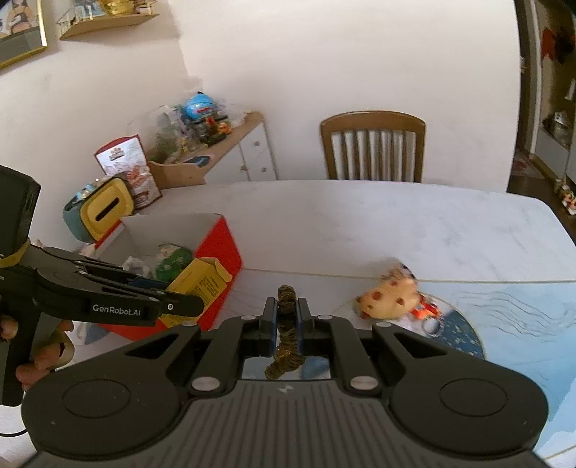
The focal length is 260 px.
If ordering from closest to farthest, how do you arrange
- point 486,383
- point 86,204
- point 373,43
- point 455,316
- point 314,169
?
point 486,383, point 455,316, point 86,204, point 373,43, point 314,169

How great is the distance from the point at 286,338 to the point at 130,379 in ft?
0.283

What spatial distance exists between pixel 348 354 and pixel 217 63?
142.5cm

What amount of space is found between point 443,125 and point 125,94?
1.389m

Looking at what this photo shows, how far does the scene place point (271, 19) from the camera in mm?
908

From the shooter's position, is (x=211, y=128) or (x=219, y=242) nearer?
(x=219, y=242)

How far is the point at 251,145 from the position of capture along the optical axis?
45.34 inches

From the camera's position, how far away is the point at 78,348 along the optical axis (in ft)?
1.308

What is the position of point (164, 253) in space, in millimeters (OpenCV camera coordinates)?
(-232, 20, 499)

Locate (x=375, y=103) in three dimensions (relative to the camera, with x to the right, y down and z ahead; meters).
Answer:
(0.418, -0.636, 1.065)

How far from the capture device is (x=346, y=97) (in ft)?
3.561

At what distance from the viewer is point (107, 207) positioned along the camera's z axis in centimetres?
66.0

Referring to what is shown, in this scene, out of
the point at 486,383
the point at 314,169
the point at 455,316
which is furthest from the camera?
the point at 314,169

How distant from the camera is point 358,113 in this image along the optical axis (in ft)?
3.361

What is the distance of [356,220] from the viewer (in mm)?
525

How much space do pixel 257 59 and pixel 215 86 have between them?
274 mm

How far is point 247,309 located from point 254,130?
983mm

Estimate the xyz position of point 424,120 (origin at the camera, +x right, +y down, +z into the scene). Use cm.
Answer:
(65.4, -57.0, 104.1)

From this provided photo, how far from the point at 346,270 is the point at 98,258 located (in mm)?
483

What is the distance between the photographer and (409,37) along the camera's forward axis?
2.661ft

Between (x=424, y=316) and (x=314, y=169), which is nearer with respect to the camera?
(x=424, y=316)

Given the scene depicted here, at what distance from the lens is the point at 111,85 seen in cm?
75.8

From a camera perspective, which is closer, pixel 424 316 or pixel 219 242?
pixel 424 316
